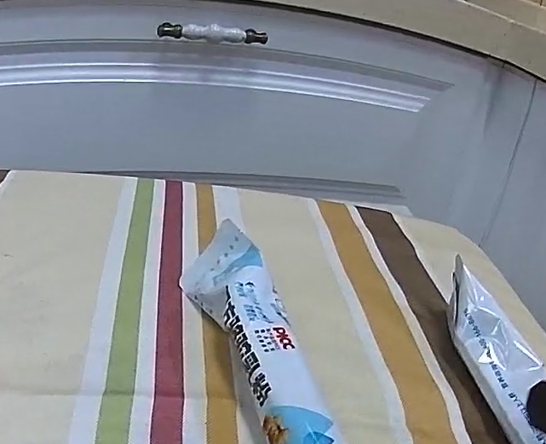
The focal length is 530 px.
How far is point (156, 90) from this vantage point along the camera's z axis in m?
0.565

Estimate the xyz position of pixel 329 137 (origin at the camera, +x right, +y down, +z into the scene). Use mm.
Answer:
(73, -107, 659)

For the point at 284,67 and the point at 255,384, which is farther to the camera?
the point at 284,67

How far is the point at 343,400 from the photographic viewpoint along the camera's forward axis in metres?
0.212

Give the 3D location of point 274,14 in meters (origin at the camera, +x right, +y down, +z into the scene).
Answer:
(0.012, -0.232, 0.560)

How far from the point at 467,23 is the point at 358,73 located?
0.166 meters

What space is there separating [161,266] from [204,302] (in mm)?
43

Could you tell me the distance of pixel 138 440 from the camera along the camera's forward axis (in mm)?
172

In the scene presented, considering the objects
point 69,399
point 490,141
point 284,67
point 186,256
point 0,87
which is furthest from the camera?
point 490,141

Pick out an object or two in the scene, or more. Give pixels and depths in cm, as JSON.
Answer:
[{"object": "printed wrapper", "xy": [264, 358], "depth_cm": 18.6}, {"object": "silvery wrapper", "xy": [497, 372], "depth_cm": 22.5}]

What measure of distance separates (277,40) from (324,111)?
0.353 ft

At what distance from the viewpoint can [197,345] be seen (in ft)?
0.739

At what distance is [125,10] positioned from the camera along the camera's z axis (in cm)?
51.1

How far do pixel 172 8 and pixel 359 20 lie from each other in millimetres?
215

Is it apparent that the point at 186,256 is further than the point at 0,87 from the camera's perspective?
No

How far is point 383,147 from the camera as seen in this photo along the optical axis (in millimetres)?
692

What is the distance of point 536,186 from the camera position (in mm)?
636

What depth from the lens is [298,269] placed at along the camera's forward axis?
296 mm
